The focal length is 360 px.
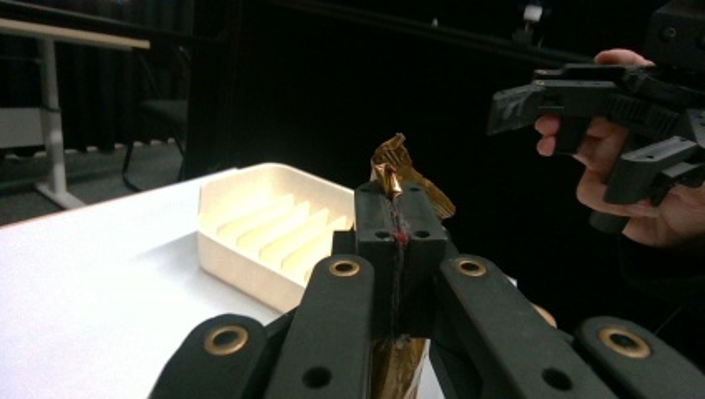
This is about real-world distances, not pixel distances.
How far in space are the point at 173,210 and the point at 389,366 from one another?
0.457 meters

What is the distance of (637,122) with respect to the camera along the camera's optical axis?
22.1cm

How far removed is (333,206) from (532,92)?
10.24 inches

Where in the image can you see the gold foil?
(411,175)

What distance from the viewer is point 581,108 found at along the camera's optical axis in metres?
0.228

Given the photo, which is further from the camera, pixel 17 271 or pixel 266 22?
pixel 266 22

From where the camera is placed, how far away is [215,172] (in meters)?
1.456

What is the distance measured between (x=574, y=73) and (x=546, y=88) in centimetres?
4.1

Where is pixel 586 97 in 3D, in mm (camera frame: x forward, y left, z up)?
(225, -147, 65)

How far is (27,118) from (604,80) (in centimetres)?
191.5

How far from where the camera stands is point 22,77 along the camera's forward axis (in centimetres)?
160.9

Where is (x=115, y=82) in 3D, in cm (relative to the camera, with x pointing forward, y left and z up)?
(208.7, 138.3, 68.6)

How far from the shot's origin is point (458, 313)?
6.2cm

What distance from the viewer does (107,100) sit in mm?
2085

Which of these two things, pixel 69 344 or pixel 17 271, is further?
pixel 17 271

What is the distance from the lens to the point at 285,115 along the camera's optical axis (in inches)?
48.91

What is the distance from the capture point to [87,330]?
0.277 metres

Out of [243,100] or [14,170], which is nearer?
[243,100]
